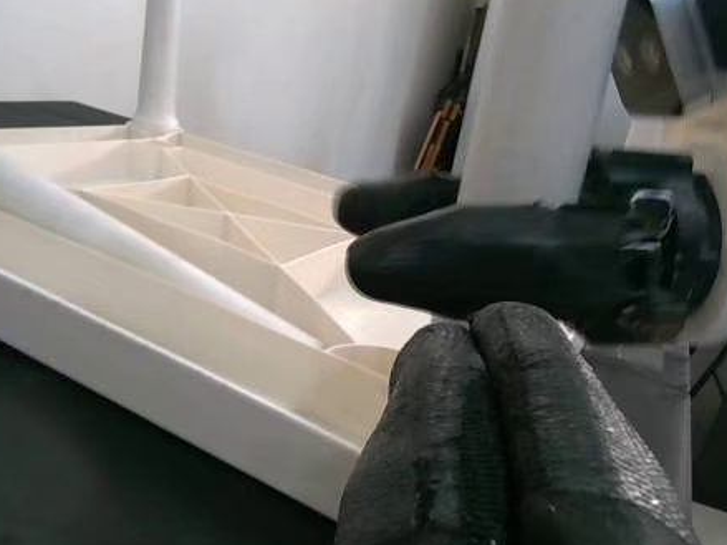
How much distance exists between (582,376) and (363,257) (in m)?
0.117

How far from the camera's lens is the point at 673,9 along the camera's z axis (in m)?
0.185

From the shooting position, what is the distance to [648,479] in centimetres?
5.9

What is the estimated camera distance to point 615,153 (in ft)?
0.681

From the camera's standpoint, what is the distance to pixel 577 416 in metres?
0.064

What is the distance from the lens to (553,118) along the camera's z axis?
0.627 feet

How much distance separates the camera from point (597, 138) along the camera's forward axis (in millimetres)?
212

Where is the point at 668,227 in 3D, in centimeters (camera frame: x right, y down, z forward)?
(9.1, -1.3, 19.4)

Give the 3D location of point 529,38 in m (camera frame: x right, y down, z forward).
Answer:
(0.047, -0.067, 0.188)

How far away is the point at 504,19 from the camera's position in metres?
0.193

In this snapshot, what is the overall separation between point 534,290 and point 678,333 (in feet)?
0.194

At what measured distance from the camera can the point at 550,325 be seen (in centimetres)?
7.8

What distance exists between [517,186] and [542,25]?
0.046 meters

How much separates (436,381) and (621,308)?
135 millimetres

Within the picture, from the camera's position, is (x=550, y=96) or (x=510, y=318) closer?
(x=510, y=318)

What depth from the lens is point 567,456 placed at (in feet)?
0.197

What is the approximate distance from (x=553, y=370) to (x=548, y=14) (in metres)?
0.145

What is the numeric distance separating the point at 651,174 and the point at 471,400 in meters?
0.159

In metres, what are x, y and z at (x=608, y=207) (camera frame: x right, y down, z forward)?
(0.074, -0.019, 0.197)

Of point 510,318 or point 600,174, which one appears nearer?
point 510,318
